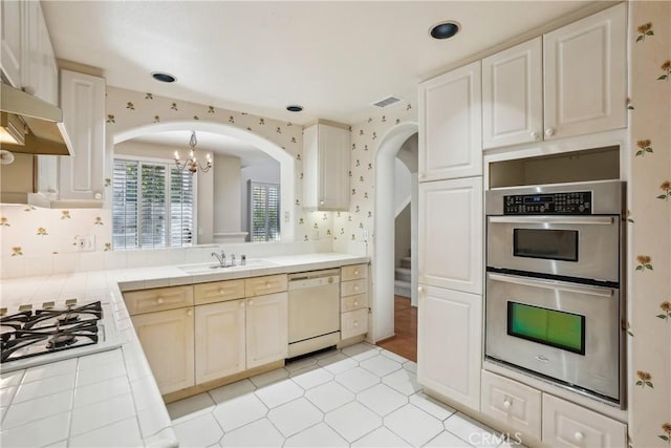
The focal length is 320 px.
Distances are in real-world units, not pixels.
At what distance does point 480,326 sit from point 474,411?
577 millimetres

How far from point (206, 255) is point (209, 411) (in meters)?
1.30

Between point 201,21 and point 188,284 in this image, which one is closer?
point 201,21

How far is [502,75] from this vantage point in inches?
74.4

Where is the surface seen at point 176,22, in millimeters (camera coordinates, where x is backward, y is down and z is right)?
(-1697, -1055, -833)

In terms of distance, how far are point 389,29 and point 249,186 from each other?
19.1ft

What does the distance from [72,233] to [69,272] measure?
282 mm

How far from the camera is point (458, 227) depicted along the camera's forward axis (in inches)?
82.5

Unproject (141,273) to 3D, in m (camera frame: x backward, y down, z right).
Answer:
(-2.37, 0.36, -1.42)

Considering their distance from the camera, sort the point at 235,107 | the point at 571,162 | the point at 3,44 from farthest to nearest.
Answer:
1. the point at 235,107
2. the point at 571,162
3. the point at 3,44

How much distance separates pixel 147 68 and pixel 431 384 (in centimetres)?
293

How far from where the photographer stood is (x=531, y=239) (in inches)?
71.0

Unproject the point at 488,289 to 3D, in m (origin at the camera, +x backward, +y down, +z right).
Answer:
(-1.96, 0.39, 0.92)

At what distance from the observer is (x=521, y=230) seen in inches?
72.5

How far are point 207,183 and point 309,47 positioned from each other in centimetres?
443

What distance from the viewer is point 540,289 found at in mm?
1734

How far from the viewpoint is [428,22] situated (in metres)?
1.72

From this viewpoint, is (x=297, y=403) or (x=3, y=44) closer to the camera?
(x=3, y=44)

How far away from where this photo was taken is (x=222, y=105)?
2928mm

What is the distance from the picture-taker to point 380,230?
132 inches

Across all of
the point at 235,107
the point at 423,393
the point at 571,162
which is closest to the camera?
the point at 571,162

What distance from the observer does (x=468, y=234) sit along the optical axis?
6.72ft

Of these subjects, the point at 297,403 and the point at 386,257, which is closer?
the point at 297,403
